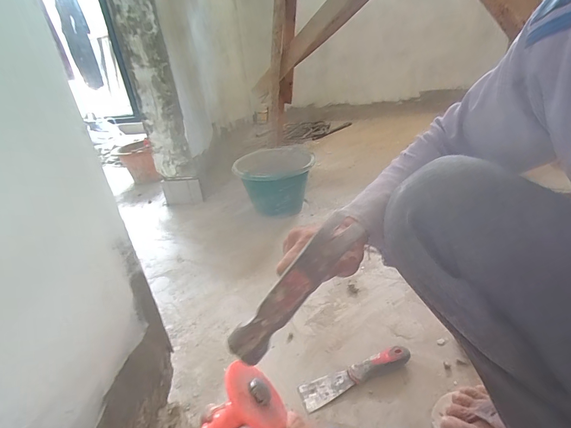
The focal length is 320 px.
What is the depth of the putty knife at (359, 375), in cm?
55.1
